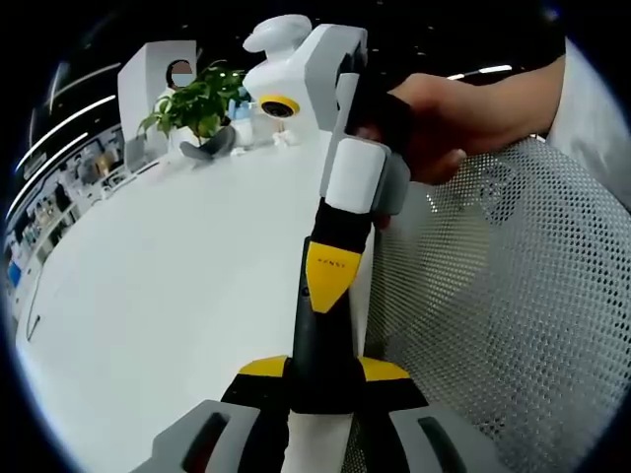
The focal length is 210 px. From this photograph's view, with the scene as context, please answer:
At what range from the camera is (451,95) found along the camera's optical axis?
2.69 inches

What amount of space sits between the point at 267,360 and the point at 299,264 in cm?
10.5

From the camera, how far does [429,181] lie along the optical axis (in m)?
0.113

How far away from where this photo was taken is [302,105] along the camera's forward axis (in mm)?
103

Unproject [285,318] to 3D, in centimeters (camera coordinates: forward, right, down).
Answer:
(15.0, -3.1, 4.9)

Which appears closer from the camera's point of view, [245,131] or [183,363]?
[183,363]

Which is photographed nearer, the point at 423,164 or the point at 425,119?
the point at 425,119

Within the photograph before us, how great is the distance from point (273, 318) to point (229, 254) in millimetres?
94

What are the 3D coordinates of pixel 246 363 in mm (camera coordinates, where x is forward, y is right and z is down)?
(122, -55, 75)

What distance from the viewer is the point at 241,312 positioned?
0.499 ft

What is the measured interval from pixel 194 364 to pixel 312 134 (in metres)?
0.743

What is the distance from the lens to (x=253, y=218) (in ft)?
0.827

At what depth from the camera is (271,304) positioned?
159 millimetres

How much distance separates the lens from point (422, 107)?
7.7 cm

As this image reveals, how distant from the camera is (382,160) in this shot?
7.7cm

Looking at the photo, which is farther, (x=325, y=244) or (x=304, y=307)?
(x=304, y=307)

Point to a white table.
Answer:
(168, 266)

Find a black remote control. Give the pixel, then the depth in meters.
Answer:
(317, 341), 0.113 meters

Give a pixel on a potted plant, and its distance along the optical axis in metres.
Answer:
(197, 104), 0.400 metres

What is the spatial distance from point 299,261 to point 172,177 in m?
0.513
